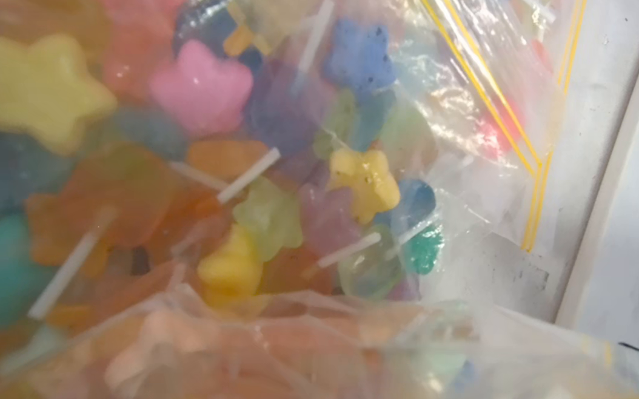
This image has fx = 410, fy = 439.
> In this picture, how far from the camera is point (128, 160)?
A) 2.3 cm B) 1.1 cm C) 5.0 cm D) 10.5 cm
D)
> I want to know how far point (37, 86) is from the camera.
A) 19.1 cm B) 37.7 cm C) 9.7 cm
C)
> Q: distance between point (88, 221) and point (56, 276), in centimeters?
1.3 cm.
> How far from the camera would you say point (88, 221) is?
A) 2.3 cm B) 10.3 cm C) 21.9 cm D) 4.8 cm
B)
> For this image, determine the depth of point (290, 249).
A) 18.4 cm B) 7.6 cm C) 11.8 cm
C)
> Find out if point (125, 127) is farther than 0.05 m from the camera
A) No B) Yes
B)
